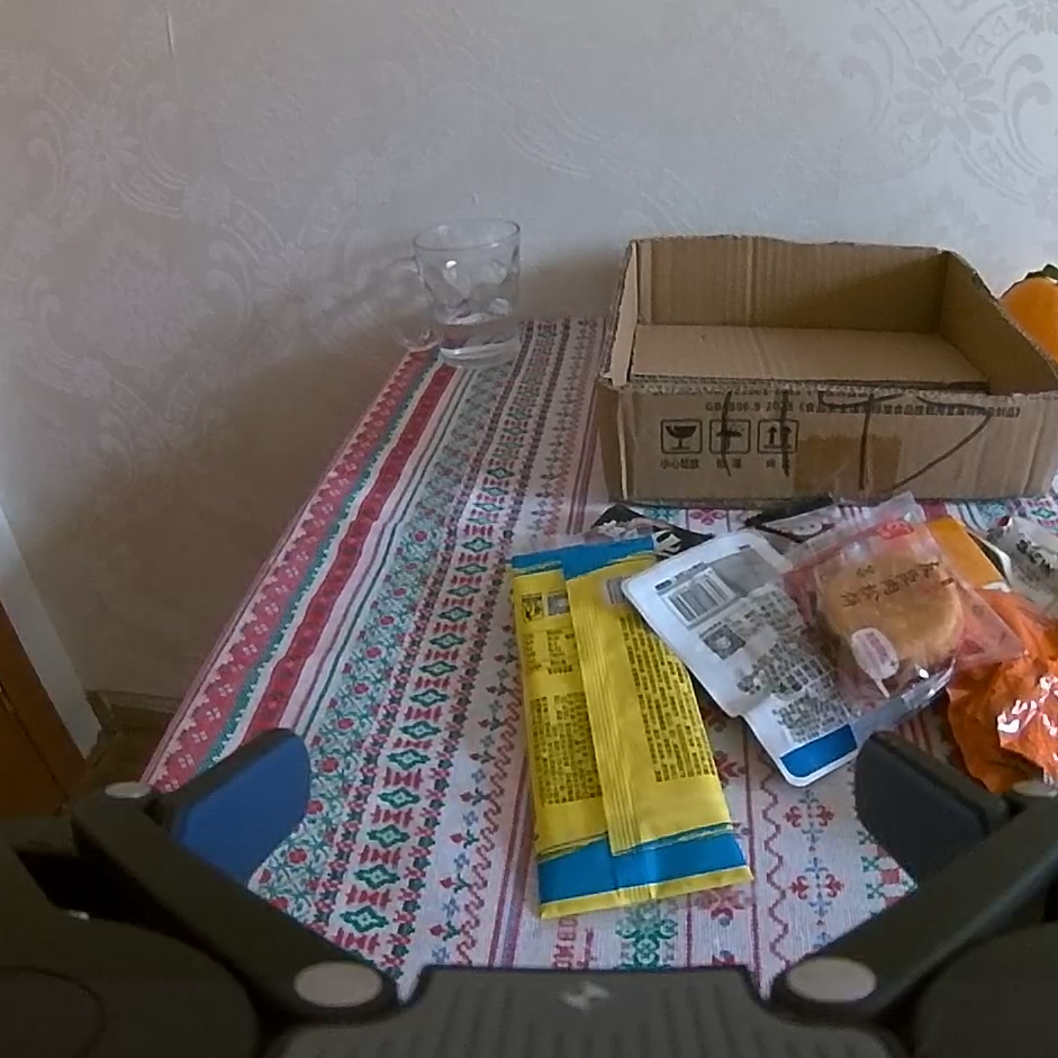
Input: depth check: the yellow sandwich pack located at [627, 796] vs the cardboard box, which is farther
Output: cardboard box
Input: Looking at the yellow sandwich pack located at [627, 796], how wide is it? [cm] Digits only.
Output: 6.4
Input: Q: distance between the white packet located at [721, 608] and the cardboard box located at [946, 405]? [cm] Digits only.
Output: 16.4
